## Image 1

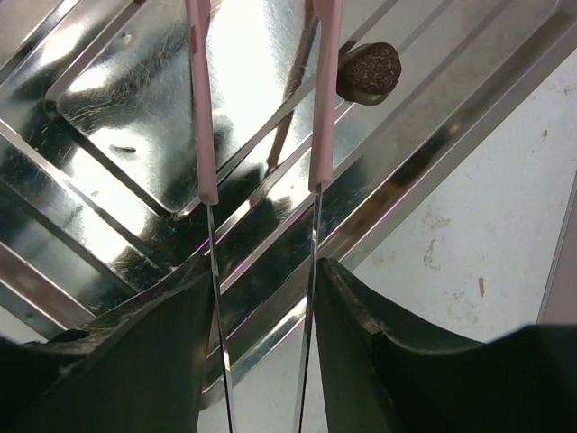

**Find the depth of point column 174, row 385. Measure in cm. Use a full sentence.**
Point column 174, row 385 has a depth from the camera of 8.5 centimetres.

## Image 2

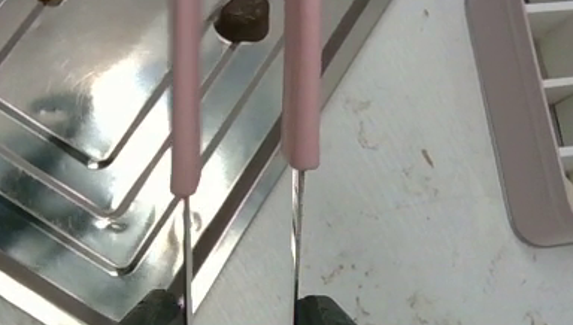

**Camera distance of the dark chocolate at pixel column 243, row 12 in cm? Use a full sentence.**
In camera coordinates, the dark chocolate at pixel column 243, row 12 has a depth of 39.5 centimetres.

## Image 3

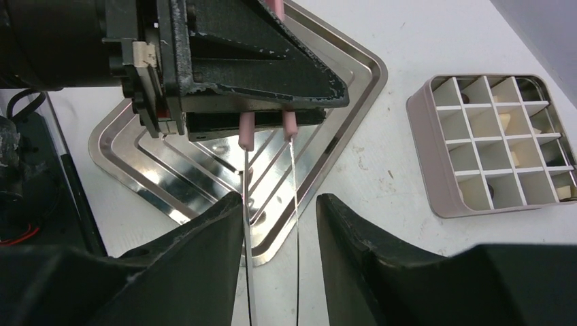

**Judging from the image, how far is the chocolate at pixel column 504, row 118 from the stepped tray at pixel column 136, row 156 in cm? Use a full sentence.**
Taking depth into account, the chocolate at pixel column 504, row 118 and the stepped tray at pixel column 136, row 156 are 48.4 centimetres apart.

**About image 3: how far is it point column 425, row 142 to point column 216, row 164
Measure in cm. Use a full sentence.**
A string stretched from point column 425, row 142 to point column 216, row 164 would measure 27.3 centimetres.

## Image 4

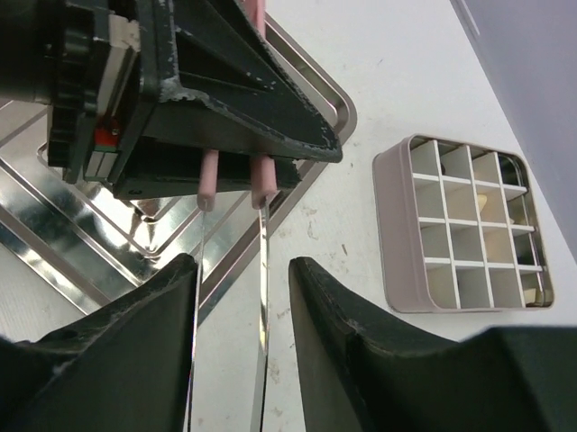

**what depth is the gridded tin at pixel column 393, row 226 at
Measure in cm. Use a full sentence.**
The gridded tin at pixel column 393, row 226 appears at a camera distance of 41.8 centimetres.

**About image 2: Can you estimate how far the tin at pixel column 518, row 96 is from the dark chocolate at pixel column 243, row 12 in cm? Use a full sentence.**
In the real scene, the dark chocolate at pixel column 243, row 12 and the tin at pixel column 518, row 96 are separated by 16.8 centimetres, point to point.

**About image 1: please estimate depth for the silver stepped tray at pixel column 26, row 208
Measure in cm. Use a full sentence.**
In camera coordinates, the silver stepped tray at pixel column 26, row 208 has a depth of 19.1 centimetres.

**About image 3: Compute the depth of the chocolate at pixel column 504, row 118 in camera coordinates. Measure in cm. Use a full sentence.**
The camera depth at the chocolate at pixel column 504, row 118 is 40.0 centimetres.

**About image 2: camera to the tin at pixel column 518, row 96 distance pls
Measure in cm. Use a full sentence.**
The camera depth at the tin at pixel column 518, row 96 is 39.0 centimetres.

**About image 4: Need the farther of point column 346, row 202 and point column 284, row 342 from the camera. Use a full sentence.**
Measured from the camera, the farther of point column 346, row 202 and point column 284, row 342 is point column 346, row 202.

